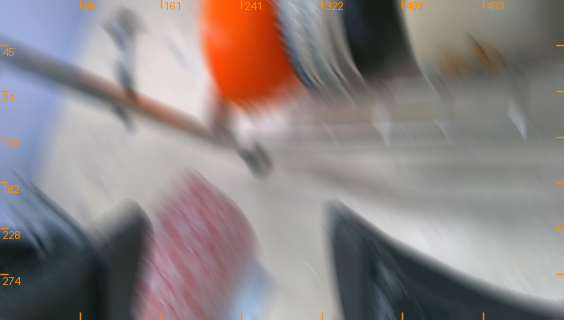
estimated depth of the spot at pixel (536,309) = 2.9 in
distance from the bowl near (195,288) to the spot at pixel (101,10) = 25.6 in
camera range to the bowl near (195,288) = 7.6 in
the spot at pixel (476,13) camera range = 7.6 in
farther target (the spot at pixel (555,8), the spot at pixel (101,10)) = the spot at pixel (101,10)
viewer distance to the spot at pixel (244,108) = 12.5 in
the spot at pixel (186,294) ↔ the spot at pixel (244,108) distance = 6.2 in
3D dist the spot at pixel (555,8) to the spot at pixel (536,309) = 6.3 in
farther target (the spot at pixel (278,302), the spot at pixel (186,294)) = the spot at pixel (278,302)
